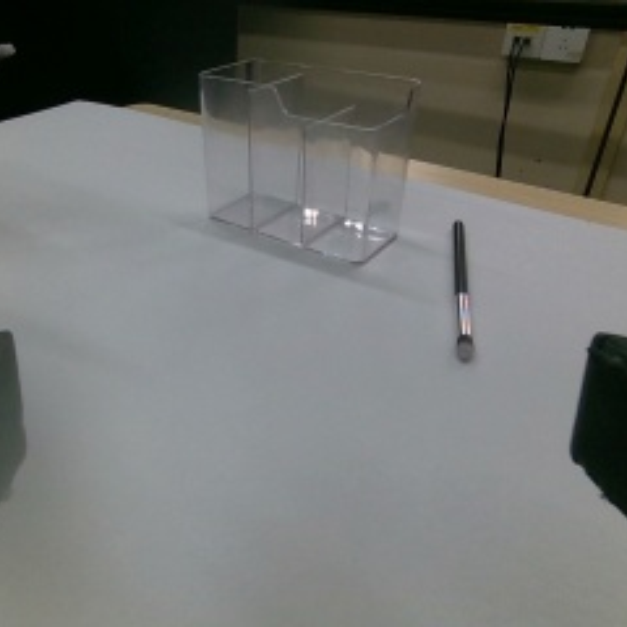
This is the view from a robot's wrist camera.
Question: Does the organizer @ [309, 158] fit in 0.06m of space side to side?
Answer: no

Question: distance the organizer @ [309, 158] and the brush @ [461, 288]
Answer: Straight line: 0.12m.

